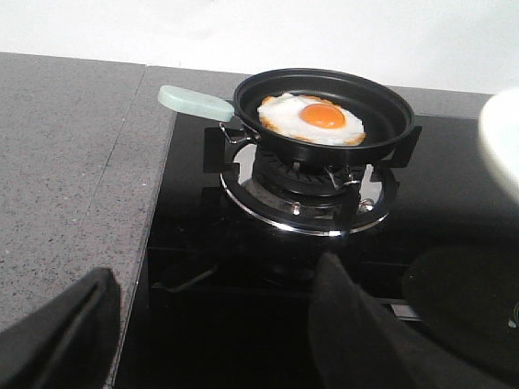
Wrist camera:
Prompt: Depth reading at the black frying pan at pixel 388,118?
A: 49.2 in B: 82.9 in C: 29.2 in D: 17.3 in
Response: D

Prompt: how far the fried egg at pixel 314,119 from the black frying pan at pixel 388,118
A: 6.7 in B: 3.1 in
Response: B

